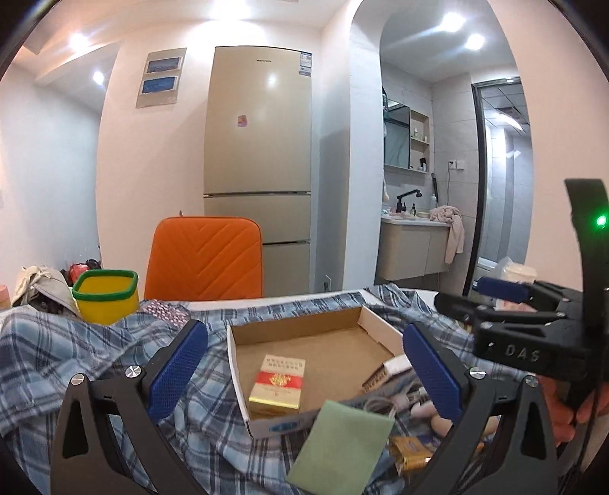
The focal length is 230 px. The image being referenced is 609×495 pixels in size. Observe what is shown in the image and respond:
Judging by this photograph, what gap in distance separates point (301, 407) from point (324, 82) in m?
1.877

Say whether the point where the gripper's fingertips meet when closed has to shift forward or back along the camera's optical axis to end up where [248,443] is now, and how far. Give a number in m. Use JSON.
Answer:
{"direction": "forward", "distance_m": 0.045}

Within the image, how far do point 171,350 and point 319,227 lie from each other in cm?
166.1

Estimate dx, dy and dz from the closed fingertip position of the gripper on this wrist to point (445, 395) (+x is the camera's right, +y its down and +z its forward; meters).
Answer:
(0.051, 0.015, -0.070)

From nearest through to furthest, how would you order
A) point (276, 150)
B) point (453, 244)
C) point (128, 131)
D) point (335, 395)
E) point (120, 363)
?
point (120, 363), point (335, 395), point (276, 150), point (128, 131), point (453, 244)

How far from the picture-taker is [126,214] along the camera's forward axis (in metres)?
1.270

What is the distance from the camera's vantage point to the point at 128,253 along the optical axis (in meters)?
1.338

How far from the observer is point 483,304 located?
11.9cm

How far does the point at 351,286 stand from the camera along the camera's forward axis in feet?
4.718

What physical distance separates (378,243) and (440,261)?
2.283ft

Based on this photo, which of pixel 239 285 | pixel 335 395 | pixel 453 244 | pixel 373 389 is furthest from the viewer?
pixel 453 244

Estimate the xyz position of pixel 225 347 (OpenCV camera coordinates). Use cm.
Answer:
(-12.3, 14.7, 33.3)

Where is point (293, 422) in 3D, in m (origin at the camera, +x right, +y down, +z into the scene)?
(-0.010, 0.166, 0.188)

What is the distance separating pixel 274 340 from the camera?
1.187 ft

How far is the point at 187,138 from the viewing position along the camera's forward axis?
128.2 centimetres

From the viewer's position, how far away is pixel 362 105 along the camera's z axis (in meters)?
1.157

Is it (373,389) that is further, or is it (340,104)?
(340,104)

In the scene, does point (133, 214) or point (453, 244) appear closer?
point (133, 214)

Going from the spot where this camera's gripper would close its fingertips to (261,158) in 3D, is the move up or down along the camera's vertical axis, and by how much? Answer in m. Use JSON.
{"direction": "up", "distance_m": 0.477}

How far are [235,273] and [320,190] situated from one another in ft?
4.114

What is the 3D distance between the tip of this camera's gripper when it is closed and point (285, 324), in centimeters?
24.9

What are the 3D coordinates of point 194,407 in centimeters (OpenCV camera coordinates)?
(-12.2, 17.2, 20.0)

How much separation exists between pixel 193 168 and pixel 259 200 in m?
0.674

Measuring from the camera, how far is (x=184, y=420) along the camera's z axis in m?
0.176

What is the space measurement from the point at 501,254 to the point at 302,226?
2982 mm

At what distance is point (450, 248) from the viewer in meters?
1.604

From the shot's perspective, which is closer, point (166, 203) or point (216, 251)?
point (216, 251)
